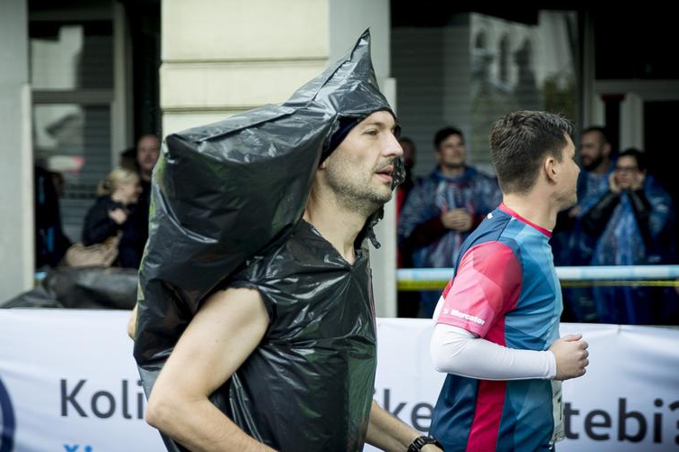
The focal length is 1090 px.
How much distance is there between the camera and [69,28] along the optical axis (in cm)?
1287

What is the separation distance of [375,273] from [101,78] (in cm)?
625

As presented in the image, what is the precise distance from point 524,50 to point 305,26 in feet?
18.4

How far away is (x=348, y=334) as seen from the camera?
2.98m

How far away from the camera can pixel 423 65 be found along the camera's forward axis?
12.6 m

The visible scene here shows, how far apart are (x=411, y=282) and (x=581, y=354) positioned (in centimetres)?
392

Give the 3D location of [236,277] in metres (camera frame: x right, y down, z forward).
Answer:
(-0.27, 0.13, 2.82)

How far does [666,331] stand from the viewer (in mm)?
5482

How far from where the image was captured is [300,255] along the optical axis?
9.55 feet

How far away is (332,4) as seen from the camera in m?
7.48

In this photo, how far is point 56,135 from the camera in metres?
12.8

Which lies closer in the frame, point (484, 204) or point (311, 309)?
point (311, 309)

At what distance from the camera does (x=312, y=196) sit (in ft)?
10.1

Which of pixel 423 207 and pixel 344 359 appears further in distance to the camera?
pixel 423 207

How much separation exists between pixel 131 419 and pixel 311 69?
9.47ft

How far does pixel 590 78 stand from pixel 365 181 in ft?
31.2

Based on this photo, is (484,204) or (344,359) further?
(484,204)

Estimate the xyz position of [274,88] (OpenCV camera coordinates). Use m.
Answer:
(-0.44, -0.94, 7.50)

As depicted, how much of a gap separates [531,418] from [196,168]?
186cm

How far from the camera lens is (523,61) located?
12514 millimetres

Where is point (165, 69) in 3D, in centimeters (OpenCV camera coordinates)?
(-123, -111, 768)
